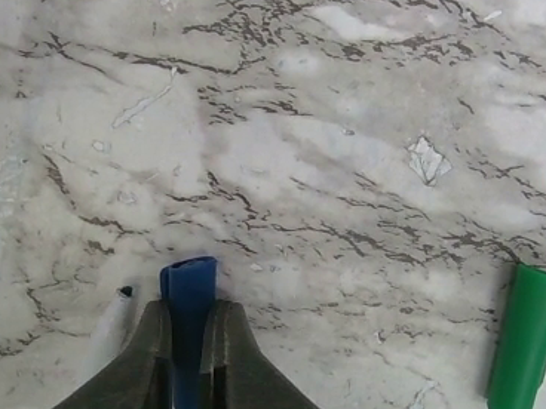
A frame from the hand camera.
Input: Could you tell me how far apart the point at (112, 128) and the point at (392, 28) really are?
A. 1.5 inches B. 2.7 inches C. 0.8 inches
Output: B. 2.7 inches
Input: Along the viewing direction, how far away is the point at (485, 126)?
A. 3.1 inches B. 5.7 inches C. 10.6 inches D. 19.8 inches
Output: B. 5.7 inches
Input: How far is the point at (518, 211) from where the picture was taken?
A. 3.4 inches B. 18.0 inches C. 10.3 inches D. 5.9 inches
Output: D. 5.9 inches
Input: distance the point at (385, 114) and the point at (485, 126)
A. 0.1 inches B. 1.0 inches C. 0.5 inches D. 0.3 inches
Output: B. 1.0 inches
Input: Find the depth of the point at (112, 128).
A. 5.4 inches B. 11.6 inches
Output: A. 5.4 inches
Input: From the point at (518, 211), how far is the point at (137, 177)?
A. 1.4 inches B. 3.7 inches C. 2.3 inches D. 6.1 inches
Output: B. 3.7 inches
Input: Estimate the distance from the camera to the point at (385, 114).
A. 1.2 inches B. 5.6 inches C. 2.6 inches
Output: B. 5.6 inches
